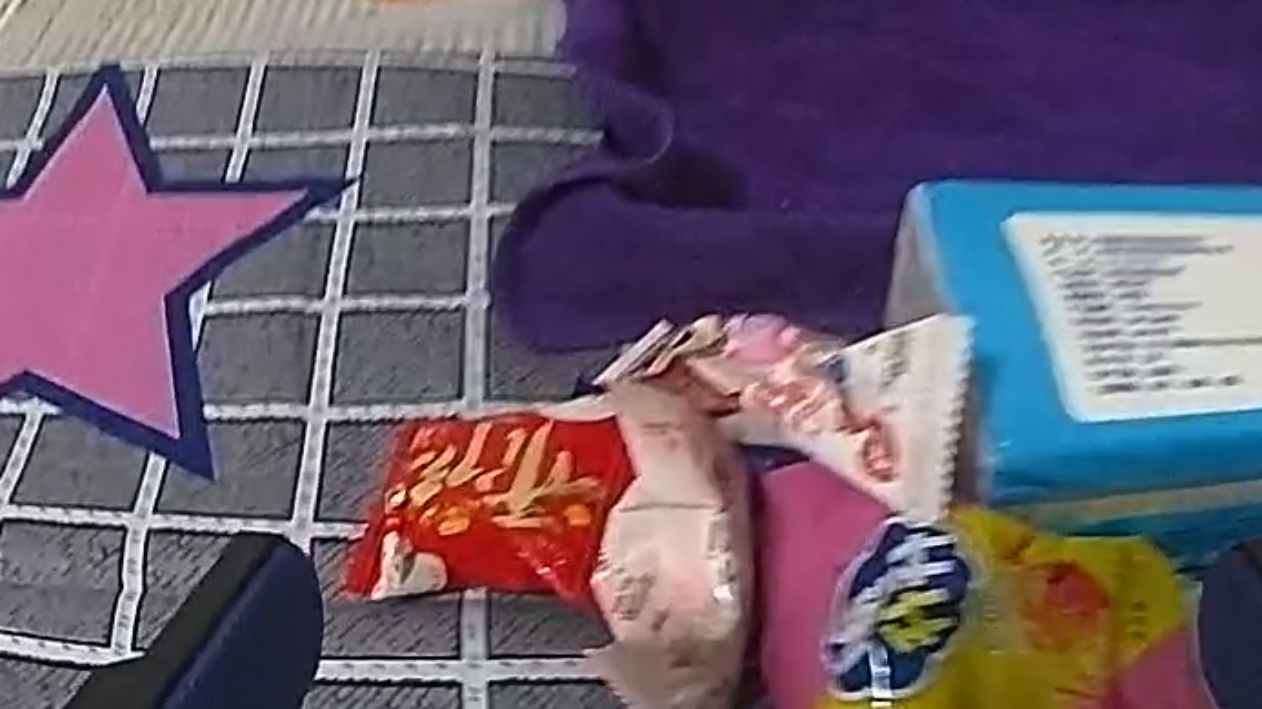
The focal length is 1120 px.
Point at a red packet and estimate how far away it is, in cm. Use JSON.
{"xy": [490, 508], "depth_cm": 22.8}
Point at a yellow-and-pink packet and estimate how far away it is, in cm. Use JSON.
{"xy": [962, 680], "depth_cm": 18.5}
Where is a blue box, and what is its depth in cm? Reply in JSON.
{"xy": [1197, 353], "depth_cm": 24.4}
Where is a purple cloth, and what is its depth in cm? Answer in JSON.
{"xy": [962, 82], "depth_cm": 42.2}
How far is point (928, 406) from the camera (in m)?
0.210
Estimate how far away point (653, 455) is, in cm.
21.6
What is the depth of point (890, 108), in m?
0.403
